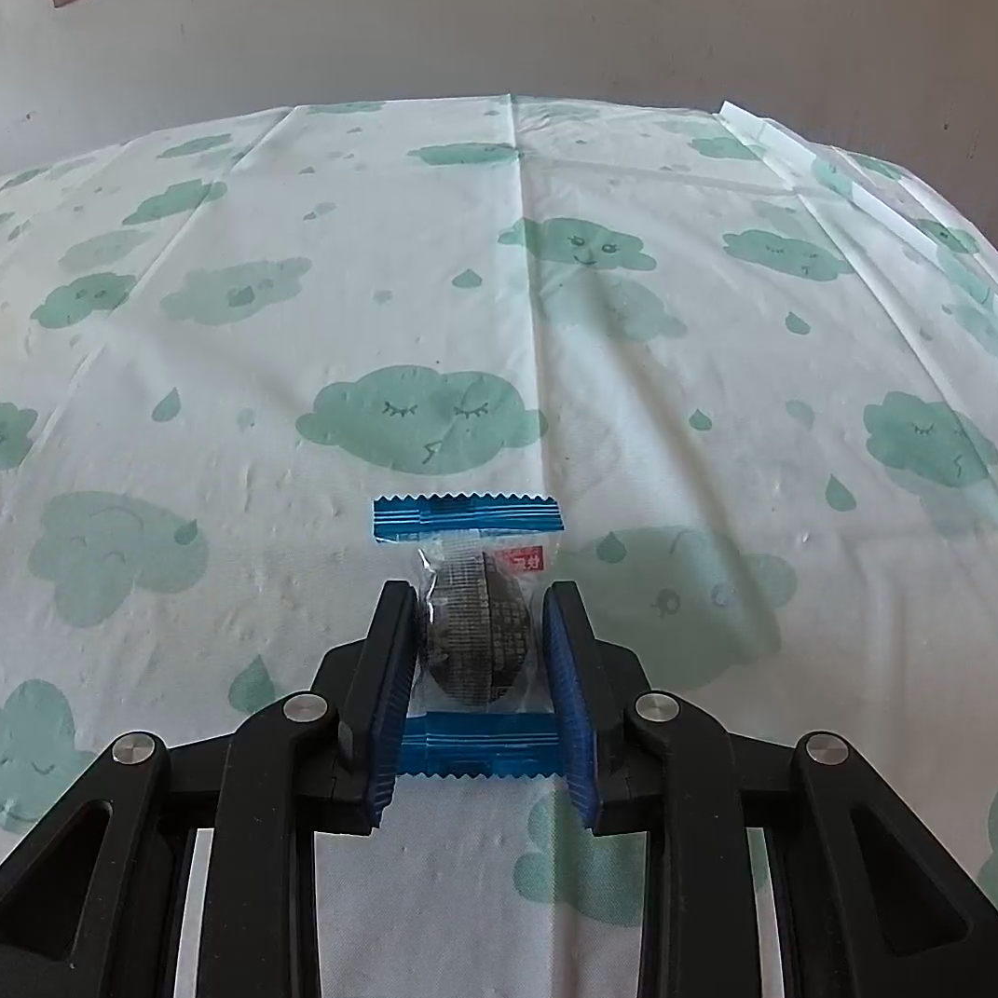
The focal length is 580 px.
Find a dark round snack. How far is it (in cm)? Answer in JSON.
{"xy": [475, 645], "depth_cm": 10.9}
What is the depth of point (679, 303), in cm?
20.8
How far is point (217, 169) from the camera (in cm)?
31.7
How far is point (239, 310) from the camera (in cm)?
21.0
